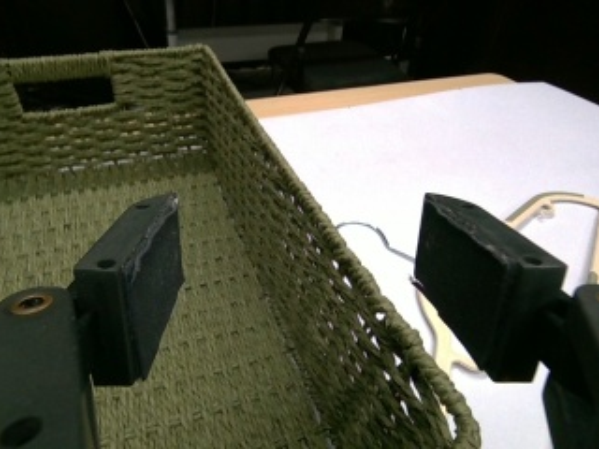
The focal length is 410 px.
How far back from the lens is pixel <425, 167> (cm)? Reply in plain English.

Relative to the camera, pixel <425, 167> sits at a depth of 47.5 centimetres.

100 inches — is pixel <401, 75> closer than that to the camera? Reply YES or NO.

YES

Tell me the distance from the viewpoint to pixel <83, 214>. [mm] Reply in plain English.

From the lens, pixel <83, 214> is about 354 millimetres away.

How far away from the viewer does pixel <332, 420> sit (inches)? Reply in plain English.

Pixel <332, 420> sits 8.9 inches from the camera.

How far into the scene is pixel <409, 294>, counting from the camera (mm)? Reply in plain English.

Pixel <409, 294> sits 325 millimetres from the camera.

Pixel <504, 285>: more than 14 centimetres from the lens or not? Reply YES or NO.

NO

